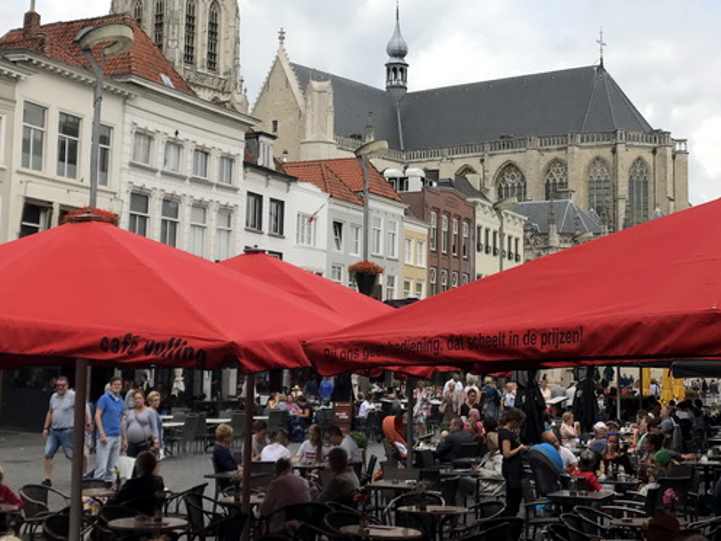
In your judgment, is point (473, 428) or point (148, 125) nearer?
point (473, 428)

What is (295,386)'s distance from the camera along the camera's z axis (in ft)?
124

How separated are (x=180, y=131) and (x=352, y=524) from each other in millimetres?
29960

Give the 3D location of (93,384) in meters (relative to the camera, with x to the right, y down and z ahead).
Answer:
(-4.85, 2.06, 21.43)

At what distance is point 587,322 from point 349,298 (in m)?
5.94

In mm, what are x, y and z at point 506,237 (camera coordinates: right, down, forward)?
(9618, -2176, 76805)

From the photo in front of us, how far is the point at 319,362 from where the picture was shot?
689 centimetres

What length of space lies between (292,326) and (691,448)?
18.4 metres

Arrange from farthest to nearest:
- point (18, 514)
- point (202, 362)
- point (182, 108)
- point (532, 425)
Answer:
point (182, 108) > point (532, 425) > point (18, 514) > point (202, 362)

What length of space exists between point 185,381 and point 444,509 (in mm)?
27197

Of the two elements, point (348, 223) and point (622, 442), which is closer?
point (622, 442)

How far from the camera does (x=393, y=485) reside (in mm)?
14632

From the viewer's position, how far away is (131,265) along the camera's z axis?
7.70 meters

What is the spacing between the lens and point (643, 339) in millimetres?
5021

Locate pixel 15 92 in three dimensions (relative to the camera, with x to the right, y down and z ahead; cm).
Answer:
(-966, -499, 3250)

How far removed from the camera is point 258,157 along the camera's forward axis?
45.4 meters

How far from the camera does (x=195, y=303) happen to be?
24.4 feet

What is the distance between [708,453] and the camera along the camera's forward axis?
22116mm

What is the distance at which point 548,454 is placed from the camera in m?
14.2

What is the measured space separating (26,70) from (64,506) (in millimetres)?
23290

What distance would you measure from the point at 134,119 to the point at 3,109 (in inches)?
222

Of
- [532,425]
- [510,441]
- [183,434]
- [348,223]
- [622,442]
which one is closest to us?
[510,441]

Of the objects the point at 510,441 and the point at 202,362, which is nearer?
the point at 202,362
